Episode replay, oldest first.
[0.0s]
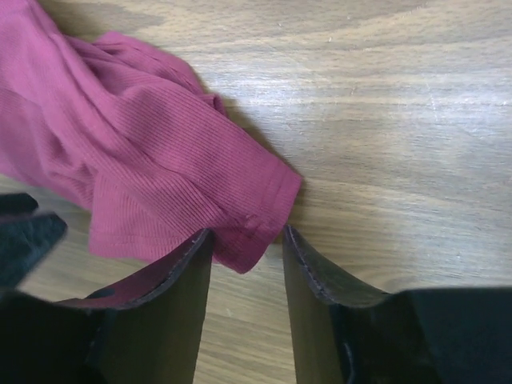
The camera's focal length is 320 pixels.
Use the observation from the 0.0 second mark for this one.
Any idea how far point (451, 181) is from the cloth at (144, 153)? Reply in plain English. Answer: Around 0.146 m.
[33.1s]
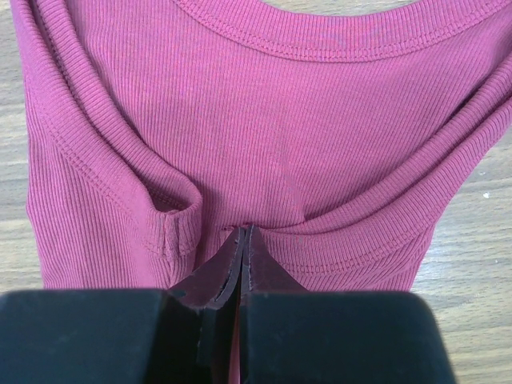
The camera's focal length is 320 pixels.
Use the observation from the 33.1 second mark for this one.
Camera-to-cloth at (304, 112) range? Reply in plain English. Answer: It's roughly 0.143 m from the lens.
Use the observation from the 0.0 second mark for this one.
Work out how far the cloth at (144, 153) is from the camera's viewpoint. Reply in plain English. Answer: That's 0.152 m.
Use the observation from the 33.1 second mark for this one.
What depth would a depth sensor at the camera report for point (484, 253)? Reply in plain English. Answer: Approximately 0.150 m.
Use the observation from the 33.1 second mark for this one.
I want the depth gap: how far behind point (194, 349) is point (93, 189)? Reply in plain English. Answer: It's 0.100 m deeper.
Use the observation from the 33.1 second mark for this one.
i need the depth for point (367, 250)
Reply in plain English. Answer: About 0.145 m from the camera.
